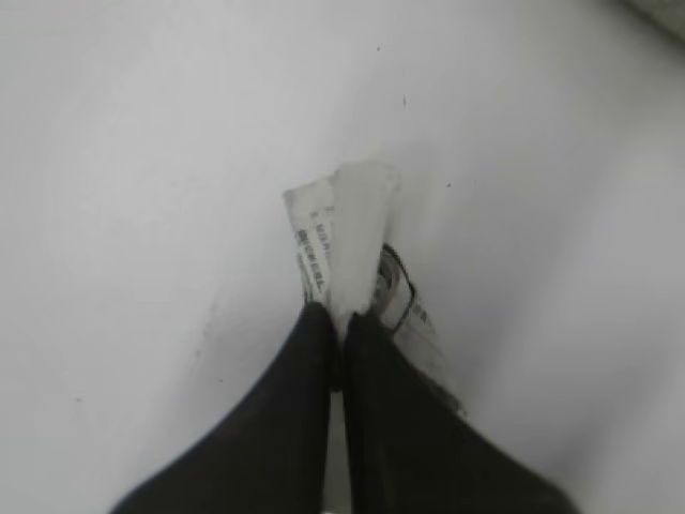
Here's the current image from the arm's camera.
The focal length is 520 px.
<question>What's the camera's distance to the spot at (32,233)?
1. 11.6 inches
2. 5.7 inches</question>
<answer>2</answer>
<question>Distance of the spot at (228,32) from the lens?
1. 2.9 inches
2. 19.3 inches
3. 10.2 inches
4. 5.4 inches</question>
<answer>4</answer>
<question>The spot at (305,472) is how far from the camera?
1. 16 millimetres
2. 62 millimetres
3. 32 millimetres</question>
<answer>2</answer>
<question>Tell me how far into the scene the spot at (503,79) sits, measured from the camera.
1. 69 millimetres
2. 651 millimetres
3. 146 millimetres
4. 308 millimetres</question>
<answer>3</answer>
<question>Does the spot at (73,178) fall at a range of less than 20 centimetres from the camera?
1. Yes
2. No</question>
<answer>1</answer>
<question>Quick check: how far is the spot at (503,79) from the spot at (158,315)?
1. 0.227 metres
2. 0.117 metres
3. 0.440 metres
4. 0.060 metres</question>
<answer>2</answer>
